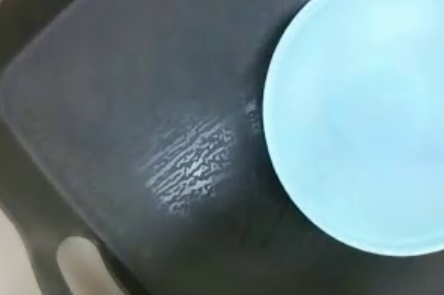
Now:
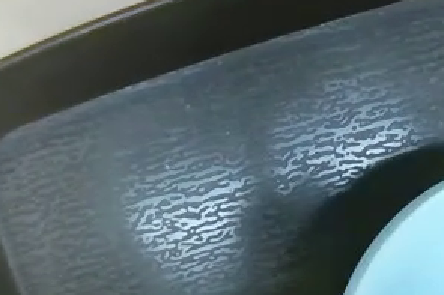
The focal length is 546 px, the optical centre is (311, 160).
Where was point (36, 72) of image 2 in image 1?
[10, 14]
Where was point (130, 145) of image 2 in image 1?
[88, 38]
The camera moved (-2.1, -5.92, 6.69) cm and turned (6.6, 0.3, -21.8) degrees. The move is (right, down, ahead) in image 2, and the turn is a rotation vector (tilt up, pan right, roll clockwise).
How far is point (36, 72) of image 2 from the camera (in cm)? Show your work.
Same point in image 1: (10, 14)
Lens distortion: too large to triangulate
Depth by eye ~ 15.3 cm
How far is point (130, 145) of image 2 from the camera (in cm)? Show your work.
Same point in image 1: (88, 38)
Lens distortion: too large to triangulate
Depth by eye ~ 17.3 cm
